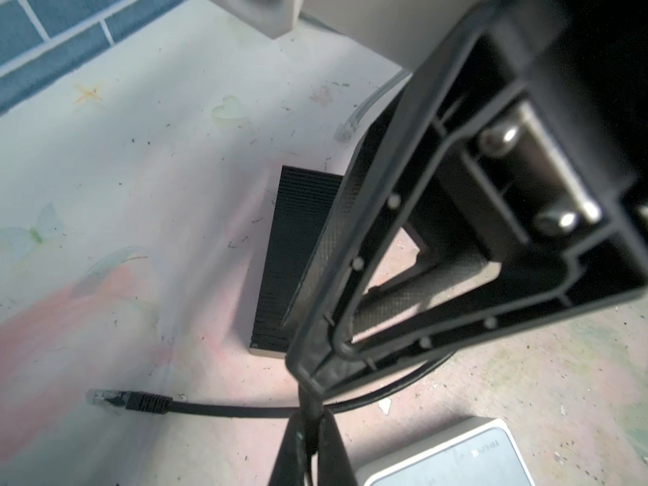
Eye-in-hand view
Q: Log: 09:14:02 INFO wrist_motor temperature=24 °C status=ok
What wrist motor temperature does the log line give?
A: The log line gives a wrist motor temperature of 24 °C.
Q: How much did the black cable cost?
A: I can't tell the cable's price from the photo.
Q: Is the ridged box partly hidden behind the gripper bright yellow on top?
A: No, its top is black.
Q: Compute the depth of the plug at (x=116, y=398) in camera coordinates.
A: 162 millimeters
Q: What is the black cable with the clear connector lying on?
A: The paint-stained white surface.
